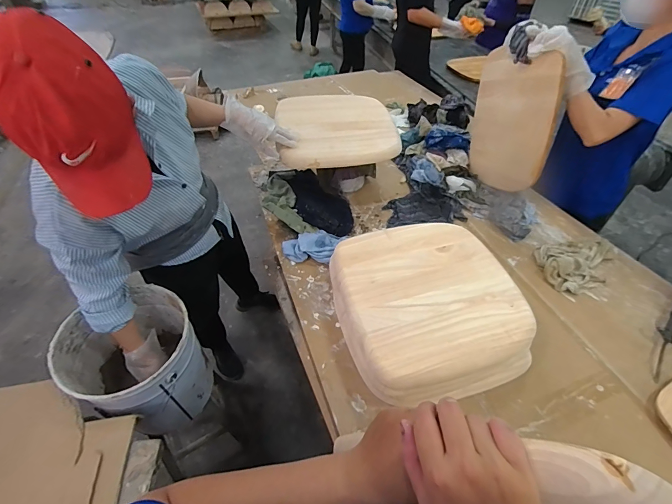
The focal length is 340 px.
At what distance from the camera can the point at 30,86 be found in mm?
438

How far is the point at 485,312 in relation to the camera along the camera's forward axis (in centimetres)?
77.3

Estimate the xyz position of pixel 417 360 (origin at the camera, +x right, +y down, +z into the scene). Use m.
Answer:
(0.168, 0.224, 0.700)

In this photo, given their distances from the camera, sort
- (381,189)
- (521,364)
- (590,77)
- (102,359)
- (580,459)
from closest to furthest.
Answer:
(580,459) → (521,364) → (590,77) → (102,359) → (381,189)

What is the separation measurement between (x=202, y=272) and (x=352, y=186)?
0.60 meters

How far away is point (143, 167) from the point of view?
57.8 cm

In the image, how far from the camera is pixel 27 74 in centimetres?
43.3

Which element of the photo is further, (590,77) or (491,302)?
(590,77)

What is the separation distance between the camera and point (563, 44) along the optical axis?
87.5 centimetres

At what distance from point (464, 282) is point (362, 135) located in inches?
22.83

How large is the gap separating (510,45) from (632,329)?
0.85 meters

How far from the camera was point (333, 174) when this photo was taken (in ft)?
3.76

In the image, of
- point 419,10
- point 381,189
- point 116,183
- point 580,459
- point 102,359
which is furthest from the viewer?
point 419,10

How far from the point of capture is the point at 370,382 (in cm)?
73.8

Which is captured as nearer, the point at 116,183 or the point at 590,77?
the point at 116,183

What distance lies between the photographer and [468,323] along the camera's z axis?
0.76 m

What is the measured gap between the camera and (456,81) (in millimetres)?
2404

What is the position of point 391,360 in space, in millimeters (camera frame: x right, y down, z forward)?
(114, 222, 695)

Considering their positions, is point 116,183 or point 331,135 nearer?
point 116,183

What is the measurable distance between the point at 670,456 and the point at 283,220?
3.543ft

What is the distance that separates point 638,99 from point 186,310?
1.30 m

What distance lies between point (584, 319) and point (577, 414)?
27.2cm

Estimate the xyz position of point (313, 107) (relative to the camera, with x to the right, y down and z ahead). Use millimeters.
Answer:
(-80, -512, 1205)
